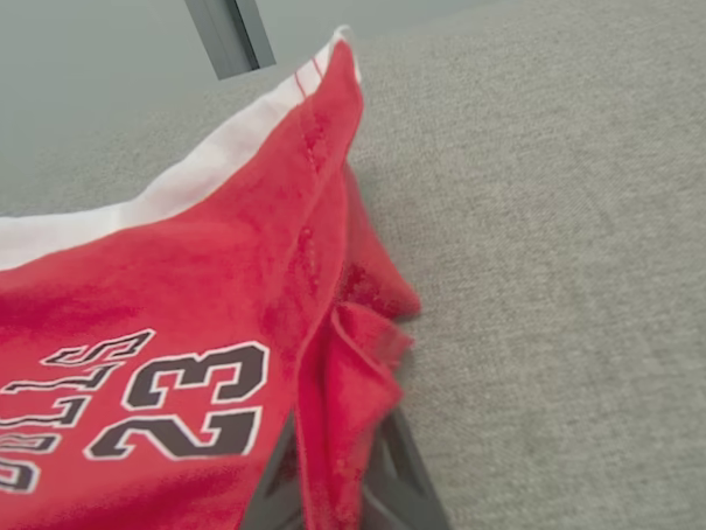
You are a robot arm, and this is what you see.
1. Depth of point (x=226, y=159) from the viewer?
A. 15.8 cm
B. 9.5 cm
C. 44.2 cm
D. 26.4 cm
A
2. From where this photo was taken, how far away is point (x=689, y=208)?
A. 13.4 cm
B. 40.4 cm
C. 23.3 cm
A
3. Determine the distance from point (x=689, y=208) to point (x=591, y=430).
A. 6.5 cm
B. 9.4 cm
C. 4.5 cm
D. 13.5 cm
A
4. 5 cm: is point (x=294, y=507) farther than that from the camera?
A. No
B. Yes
B
